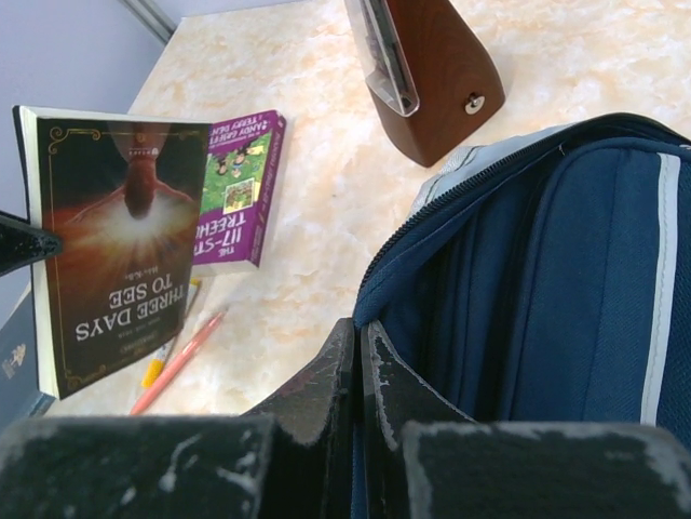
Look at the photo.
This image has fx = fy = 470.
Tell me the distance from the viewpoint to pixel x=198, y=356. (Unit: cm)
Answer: Around 49 cm.
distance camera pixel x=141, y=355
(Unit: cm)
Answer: 43 cm from the camera.
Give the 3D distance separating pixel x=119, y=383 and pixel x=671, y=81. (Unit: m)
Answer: Looks like 0.61 m.
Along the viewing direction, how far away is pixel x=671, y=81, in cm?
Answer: Maybe 38 cm.
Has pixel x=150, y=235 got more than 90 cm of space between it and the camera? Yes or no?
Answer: No.
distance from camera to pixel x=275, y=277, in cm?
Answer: 48 cm or so.
